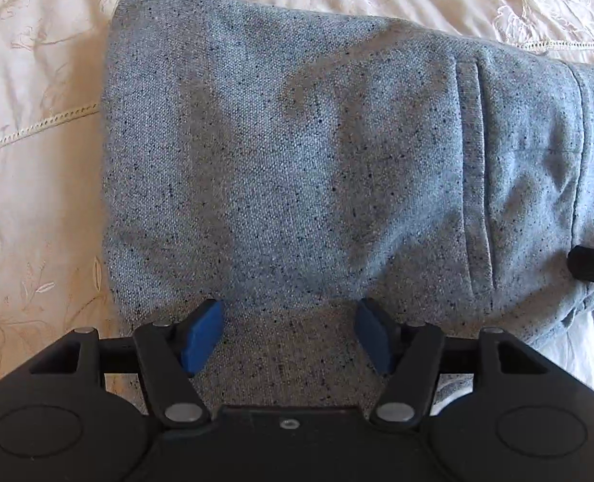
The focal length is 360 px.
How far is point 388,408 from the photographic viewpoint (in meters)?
0.062

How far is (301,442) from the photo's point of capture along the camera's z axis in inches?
2.16

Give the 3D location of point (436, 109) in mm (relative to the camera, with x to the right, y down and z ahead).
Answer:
(57, -53, 131)

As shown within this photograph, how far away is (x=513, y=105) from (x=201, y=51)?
0.144 meters

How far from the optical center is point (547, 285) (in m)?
0.145

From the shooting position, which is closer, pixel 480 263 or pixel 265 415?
pixel 265 415

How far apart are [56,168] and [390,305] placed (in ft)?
0.648

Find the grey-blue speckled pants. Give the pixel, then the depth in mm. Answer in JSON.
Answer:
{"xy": [287, 160], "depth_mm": 136}

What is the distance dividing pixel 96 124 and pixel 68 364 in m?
0.156

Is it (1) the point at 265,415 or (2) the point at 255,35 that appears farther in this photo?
(2) the point at 255,35

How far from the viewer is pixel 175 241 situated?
13.9 centimetres

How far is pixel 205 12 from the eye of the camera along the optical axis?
14.3cm

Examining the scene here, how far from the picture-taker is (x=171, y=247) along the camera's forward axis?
13.9 cm

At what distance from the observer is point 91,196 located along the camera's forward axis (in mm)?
174

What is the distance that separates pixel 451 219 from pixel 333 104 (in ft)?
0.223

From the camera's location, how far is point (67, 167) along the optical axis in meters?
0.176

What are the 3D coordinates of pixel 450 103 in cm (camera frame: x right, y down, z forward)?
(6.4, -5.7, 13.1)
